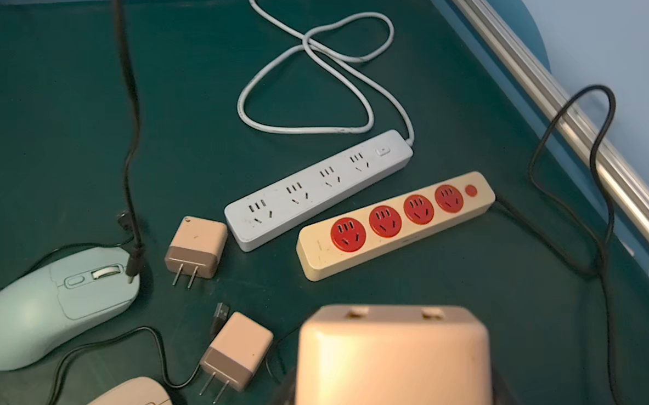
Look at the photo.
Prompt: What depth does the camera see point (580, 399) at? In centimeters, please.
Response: ~36.9 centimeters

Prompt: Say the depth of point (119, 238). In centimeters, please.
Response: ~39.8 centimeters

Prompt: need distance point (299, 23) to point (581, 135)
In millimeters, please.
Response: ~475 millimeters

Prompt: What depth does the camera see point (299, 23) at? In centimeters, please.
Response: ~62.7 centimeters

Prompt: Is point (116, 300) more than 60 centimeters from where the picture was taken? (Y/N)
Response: N

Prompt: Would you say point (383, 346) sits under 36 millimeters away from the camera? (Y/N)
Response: N

